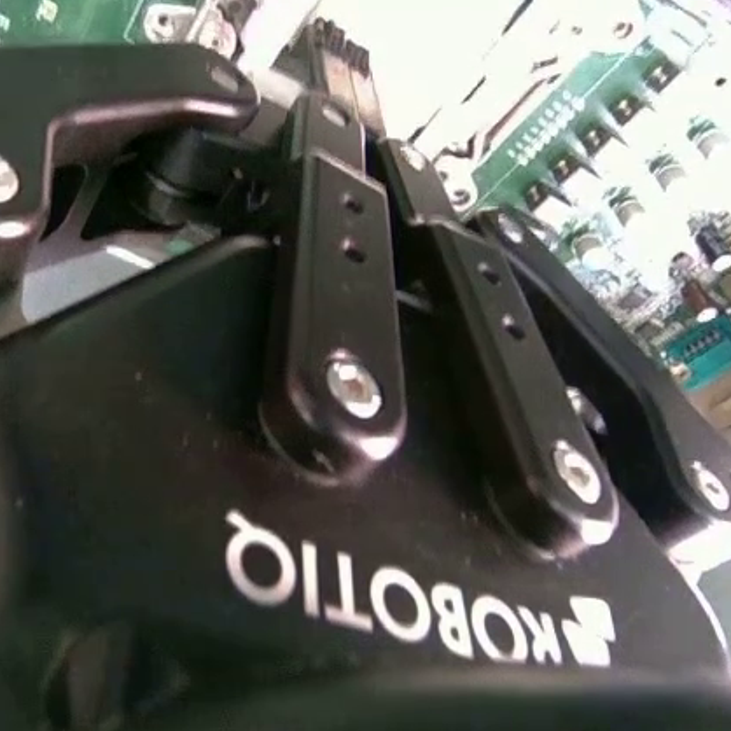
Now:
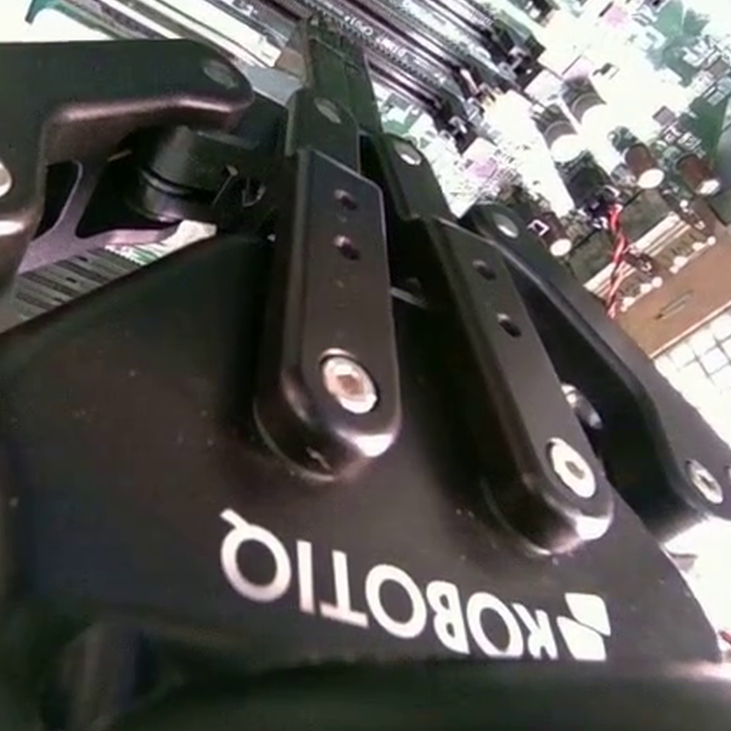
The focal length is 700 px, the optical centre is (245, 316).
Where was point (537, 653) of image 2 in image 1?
on the gripper
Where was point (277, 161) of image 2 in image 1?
on the gripper
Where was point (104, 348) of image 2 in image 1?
on the gripper
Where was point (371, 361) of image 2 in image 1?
on the gripper
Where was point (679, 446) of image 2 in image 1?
on the gripper
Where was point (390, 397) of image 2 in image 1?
on the gripper
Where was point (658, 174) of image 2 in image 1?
out of view
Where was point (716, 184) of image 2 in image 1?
out of view
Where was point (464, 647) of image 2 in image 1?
on the gripper
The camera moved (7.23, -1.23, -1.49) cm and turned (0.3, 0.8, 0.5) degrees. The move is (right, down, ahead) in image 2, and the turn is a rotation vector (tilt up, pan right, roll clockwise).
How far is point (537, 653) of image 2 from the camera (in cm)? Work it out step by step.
Match in image 1: it moves with the camera, so can't triangulate
Estimated depth ≈ 5.8 cm
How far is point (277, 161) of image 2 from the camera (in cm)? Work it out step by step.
Match in image 1: it moves with the camera, so can't triangulate
Estimated depth ≈ 10.2 cm
